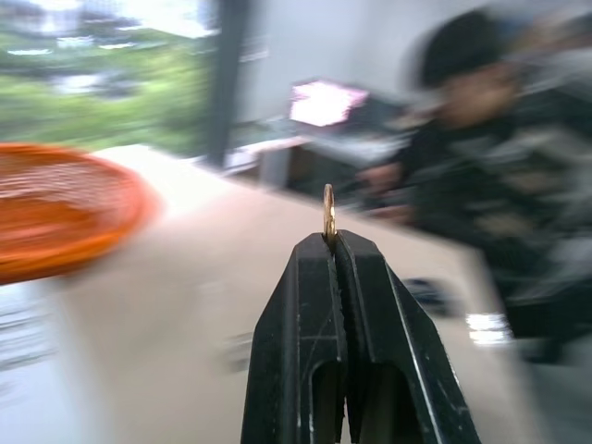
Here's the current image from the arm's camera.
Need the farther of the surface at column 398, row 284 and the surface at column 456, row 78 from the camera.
The surface at column 456, row 78 is further.

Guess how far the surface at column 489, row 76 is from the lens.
Around 0.855 meters.

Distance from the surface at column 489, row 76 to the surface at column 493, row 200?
My estimate is 0.294 meters.

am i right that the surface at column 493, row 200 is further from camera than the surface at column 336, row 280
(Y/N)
Y

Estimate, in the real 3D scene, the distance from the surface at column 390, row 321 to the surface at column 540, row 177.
About 1.008 meters, straight-line.

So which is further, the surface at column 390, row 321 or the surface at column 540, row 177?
The surface at column 540, row 177 is more distant.

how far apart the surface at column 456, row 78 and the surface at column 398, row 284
That's roughly 0.966 meters.

